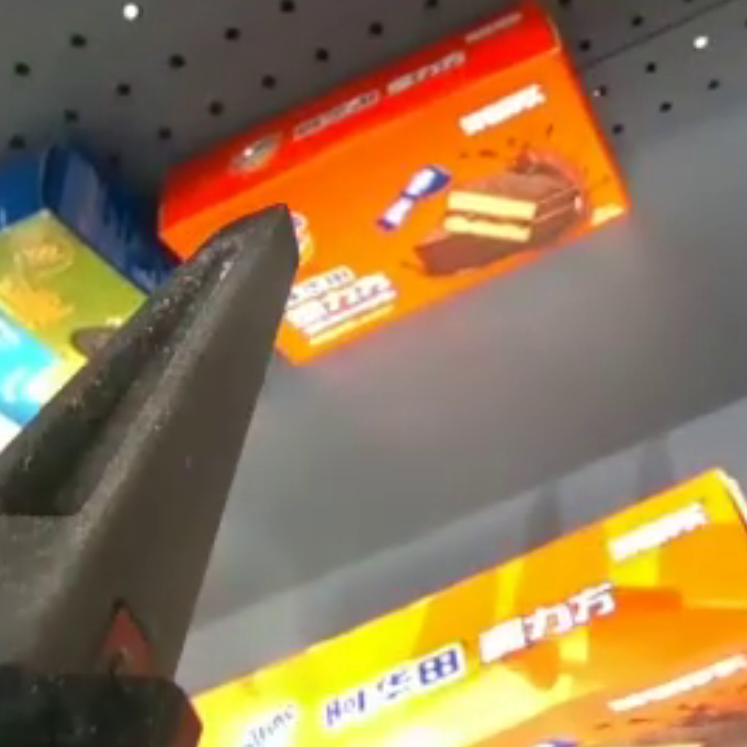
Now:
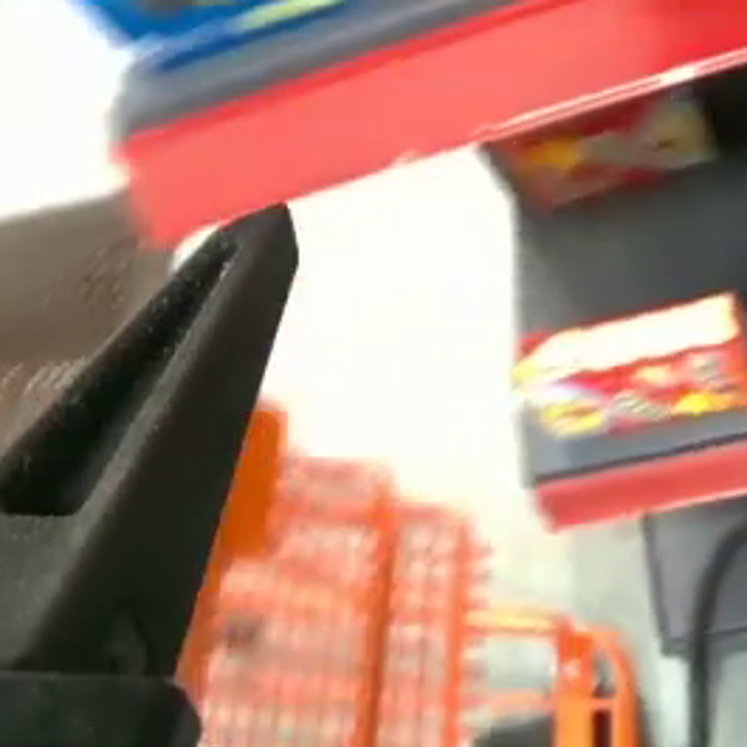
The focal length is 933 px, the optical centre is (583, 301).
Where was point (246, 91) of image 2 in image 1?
out of view
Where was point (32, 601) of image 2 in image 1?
on the gripper
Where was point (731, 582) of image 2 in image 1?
out of view
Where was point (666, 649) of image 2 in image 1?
out of view
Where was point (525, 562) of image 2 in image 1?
out of view
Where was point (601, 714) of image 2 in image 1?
out of view
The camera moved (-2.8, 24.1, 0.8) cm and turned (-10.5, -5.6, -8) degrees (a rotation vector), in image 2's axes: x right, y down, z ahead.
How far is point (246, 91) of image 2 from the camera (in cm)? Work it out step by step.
In image 1: out of view, so can't triangulate
Estimated depth ~ 32.5 cm
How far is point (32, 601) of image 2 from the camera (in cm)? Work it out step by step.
In image 1: it moves with the camera, so can't triangulate
Estimated depth ~ 6.8 cm
